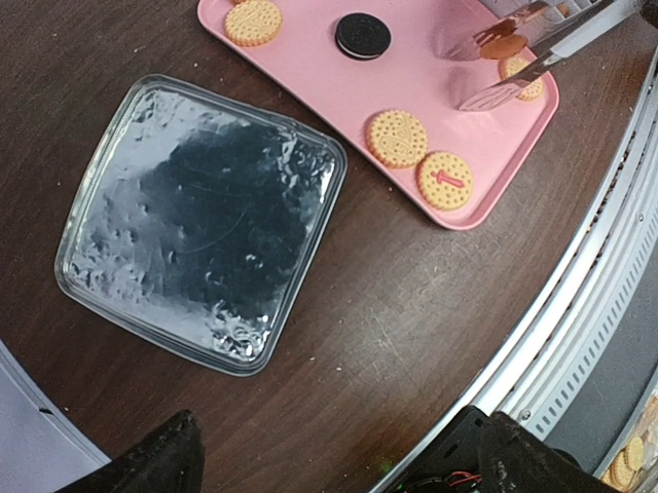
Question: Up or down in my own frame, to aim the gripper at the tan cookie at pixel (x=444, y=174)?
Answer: Move up.

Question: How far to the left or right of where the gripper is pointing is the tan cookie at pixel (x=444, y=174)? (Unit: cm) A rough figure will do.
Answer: 8 centimetres to the right.

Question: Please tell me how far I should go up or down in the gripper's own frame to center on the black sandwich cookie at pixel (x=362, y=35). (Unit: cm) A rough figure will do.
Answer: Move 15 centimetres up.

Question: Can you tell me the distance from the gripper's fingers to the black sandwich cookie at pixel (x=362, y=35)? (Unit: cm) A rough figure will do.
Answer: 28 centimetres from the fingertips.

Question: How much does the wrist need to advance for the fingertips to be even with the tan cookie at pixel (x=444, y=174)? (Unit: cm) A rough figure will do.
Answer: Still 20 centimetres.

